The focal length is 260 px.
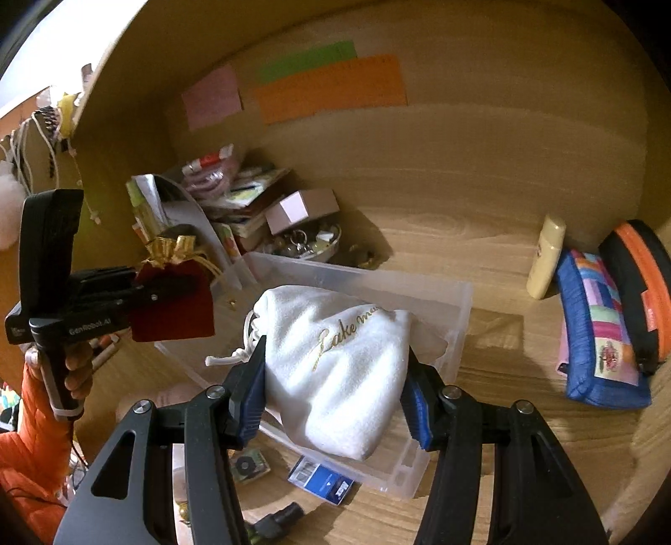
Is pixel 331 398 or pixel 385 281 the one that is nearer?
pixel 331 398

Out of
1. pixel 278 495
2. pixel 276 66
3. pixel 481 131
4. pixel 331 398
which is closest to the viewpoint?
pixel 331 398

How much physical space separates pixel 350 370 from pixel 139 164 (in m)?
0.536

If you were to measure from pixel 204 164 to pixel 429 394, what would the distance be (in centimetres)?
39.2

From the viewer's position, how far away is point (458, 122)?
215 mm

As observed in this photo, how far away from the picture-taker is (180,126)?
0.379 metres

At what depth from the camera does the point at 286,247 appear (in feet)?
1.078

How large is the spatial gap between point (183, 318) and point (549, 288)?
1.332 feet

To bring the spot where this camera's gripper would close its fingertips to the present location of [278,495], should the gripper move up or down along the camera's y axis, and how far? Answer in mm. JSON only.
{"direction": "down", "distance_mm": 137}

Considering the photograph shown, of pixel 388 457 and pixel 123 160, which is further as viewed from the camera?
pixel 123 160

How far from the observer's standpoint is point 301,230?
0.330 metres

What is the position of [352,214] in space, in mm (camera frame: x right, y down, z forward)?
(29, -91, 356)

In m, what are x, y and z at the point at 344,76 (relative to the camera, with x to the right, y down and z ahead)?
(0.015, -0.235, 0.233)

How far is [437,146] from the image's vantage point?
24.6 cm

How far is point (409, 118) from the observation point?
0.785ft

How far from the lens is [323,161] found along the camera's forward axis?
0.324m

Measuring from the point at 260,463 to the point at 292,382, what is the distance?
141 mm

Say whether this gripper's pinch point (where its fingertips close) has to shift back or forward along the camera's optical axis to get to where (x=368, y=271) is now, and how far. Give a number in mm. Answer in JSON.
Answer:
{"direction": "forward", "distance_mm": 104}

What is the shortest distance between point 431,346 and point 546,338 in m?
0.204

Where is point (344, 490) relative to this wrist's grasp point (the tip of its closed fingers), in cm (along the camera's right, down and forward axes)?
(0.8, 12.1, 1.6)

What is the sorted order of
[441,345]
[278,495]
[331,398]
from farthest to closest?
[278,495] → [441,345] → [331,398]

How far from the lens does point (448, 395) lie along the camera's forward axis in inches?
2.87

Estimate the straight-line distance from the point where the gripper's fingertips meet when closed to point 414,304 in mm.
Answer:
128

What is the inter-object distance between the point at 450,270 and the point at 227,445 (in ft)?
1.096

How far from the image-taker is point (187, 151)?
0.413 m

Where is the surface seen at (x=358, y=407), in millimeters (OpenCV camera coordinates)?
(9, 44, 81)

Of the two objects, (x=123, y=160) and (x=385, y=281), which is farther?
(x=123, y=160)
